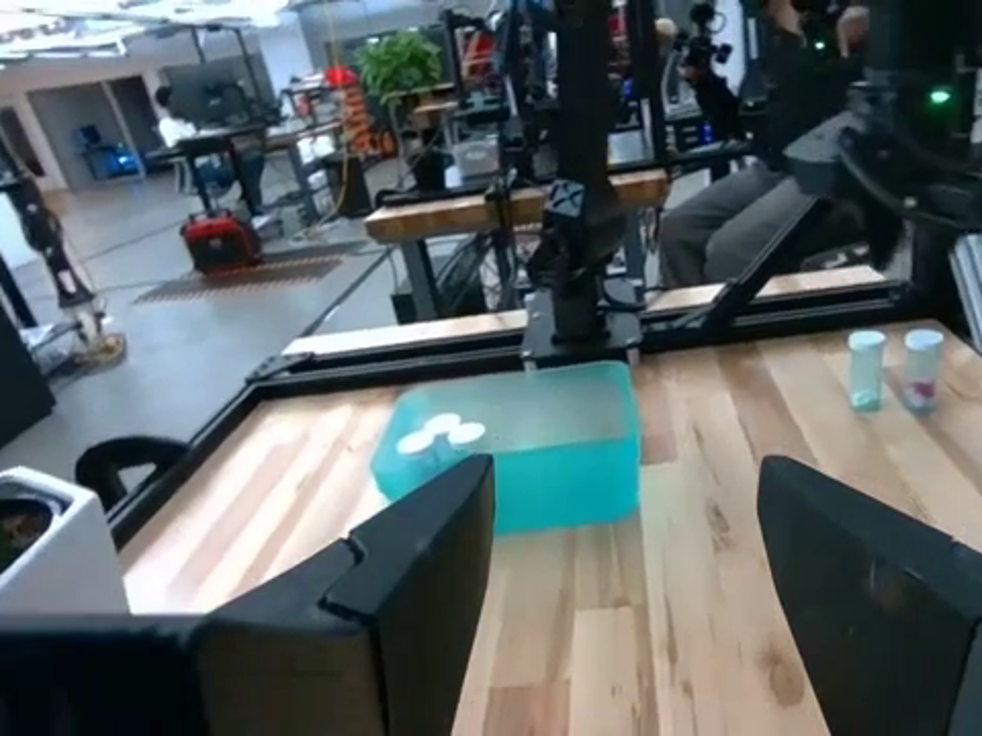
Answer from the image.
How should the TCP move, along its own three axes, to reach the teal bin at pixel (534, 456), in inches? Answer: left by 1.6 inches; down by 5.8 inches; forward by 11.9 inches
